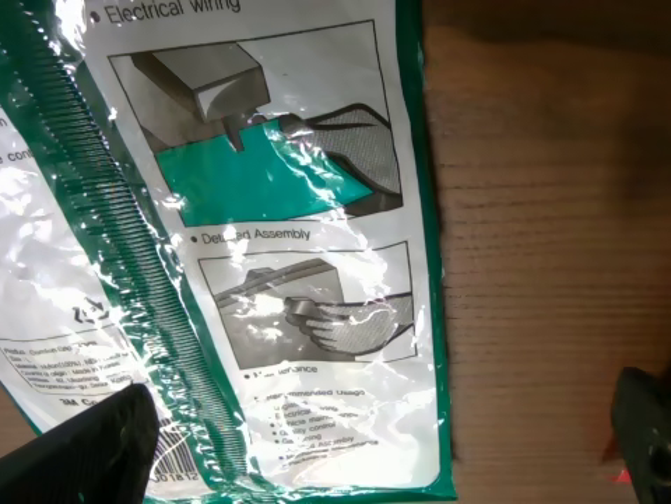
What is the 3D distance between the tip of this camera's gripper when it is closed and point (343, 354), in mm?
34

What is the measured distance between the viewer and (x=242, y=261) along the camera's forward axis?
11.0 centimetres

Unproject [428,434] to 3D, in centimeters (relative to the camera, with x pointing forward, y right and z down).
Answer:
(14.6, 3.1, 6.0)

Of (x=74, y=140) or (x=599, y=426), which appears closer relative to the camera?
(x=74, y=140)

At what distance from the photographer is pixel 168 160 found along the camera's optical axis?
0.320ft

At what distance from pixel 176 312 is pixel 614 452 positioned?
166 mm

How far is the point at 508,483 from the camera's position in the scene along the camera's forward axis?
17.7 centimetres

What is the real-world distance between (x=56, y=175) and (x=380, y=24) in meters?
0.074

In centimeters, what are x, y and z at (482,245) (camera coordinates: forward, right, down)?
(12.1, 4.0, -0.2)

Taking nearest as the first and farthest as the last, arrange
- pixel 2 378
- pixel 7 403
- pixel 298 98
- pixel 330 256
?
pixel 298 98
pixel 330 256
pixel 2 378
pixel 7 403

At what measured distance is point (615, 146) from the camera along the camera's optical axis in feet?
0.342

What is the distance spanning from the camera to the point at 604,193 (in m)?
0.111

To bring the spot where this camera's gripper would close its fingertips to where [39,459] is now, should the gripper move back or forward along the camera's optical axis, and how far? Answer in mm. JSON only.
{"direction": "back", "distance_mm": 28}

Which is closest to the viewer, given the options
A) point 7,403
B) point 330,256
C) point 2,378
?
point 330,256

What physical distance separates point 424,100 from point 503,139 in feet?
0.071

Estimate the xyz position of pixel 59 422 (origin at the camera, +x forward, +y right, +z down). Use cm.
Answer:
(14.6, -8.4, 5.2)

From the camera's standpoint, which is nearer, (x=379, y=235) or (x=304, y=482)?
(x=379, y=235)

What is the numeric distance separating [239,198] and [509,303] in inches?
3.25

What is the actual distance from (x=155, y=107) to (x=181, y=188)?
0.018 m

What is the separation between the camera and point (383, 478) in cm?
15.9

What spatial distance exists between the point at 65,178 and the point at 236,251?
3.8 cm

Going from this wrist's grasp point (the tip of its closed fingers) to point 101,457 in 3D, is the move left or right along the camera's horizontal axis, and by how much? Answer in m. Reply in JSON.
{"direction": "left", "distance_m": 0.047}

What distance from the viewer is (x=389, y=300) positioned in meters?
0.115

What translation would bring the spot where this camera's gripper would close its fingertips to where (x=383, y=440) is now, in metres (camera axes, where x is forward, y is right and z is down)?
(0.054, 0.008, 0.027)

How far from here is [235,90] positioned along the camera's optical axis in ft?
0.288

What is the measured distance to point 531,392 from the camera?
0.150 metres

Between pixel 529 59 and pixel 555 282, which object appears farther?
pixel 555 282
